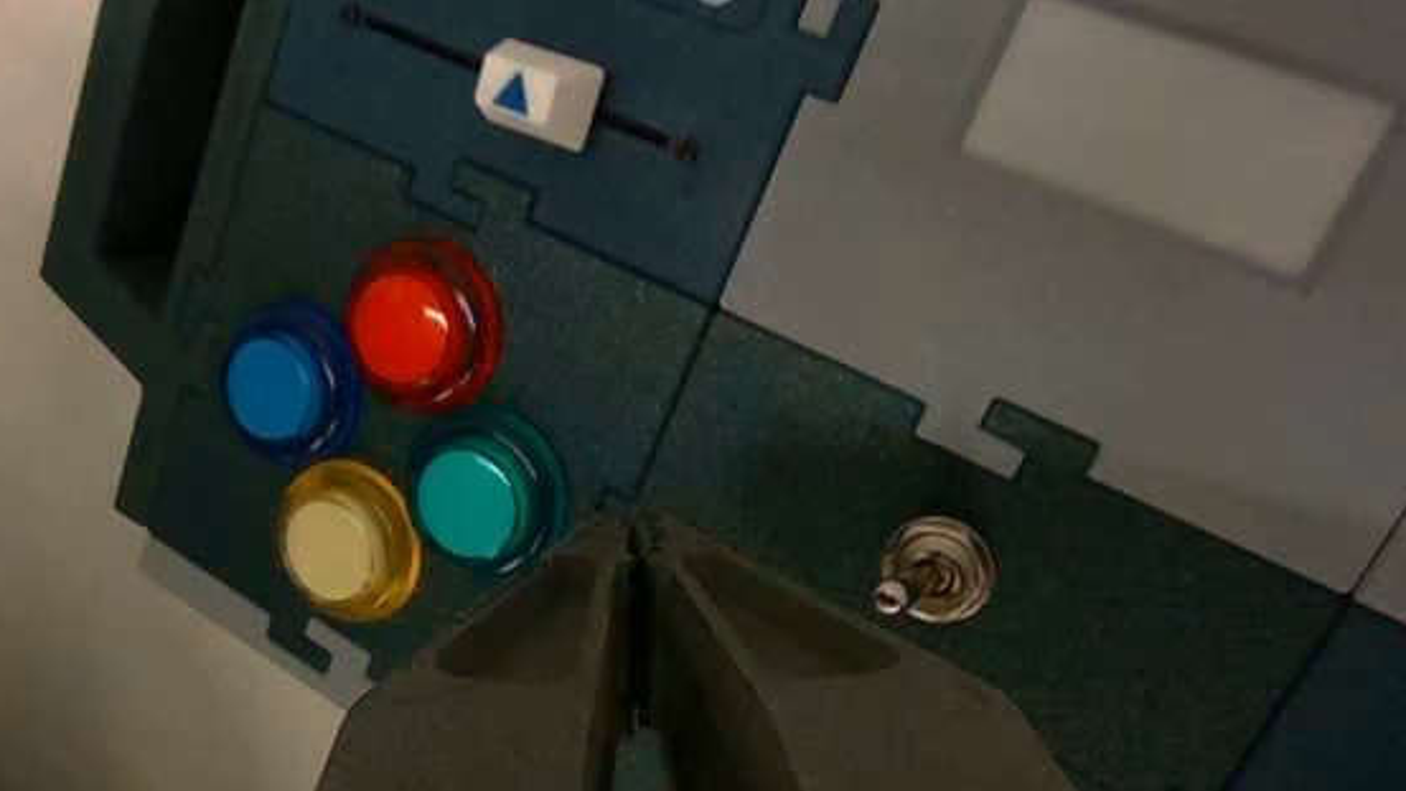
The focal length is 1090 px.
Looking at the top switch near column 934, row 573, how wide is it in meters? Leave out the unit.
0.017
What's the z-distance of the top switch near column 934, row 573 from the camera in meters? Leave out the unit.
0.169
